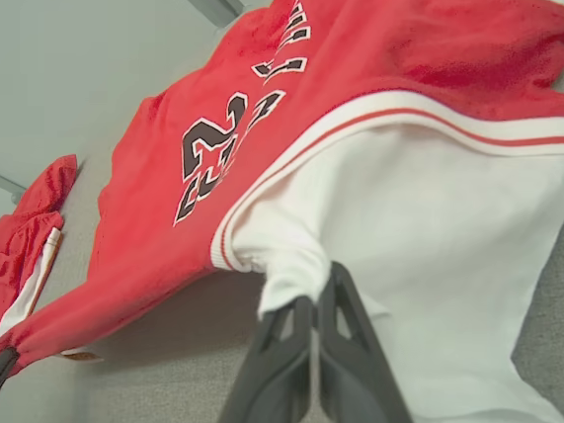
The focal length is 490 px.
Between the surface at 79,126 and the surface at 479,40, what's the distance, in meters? 1.061 meters
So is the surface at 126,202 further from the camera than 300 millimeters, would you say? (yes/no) yes
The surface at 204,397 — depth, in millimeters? 274 millimeters
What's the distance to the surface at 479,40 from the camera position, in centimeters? 19.9 centimeters
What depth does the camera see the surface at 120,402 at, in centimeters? 33.3 centimeters
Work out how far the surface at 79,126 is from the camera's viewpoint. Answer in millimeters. 1111 millimeters
